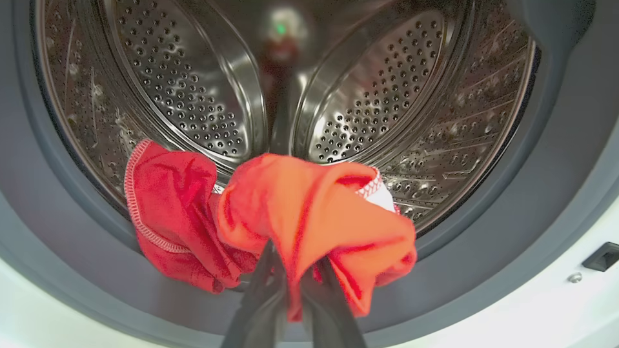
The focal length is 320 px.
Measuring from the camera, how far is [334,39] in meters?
0.418

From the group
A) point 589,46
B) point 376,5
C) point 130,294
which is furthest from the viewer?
point 376,5

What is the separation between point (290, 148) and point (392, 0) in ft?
0.777

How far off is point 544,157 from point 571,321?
0.434ft

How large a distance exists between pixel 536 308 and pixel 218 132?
430 millimetres

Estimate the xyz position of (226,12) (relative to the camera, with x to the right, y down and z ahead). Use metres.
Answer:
(-0.102, -0.198, 0.391)

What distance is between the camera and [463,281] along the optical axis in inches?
8.41

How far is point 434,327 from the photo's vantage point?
0.719ft

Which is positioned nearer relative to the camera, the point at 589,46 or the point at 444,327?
the point at 589,46

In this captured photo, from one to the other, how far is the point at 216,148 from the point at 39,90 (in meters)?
0.339

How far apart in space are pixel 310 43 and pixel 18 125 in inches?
13.53

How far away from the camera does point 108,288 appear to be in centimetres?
18.1

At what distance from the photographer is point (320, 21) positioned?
1.310 ft

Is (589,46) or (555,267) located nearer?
(589,46)

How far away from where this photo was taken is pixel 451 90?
1.472ft

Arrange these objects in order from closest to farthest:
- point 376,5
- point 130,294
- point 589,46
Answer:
point 589,46 < point 130,294 < point 376,5

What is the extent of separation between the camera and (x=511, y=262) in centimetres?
19.1

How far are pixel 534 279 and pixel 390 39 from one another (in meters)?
0.338

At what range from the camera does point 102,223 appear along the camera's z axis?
20.3 cm

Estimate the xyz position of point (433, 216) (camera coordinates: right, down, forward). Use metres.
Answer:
(0.105, 0.037, 0.271)

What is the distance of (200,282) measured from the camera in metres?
0.222

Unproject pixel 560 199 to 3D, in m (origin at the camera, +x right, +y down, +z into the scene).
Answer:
(0.137, 0.014, 0.172)
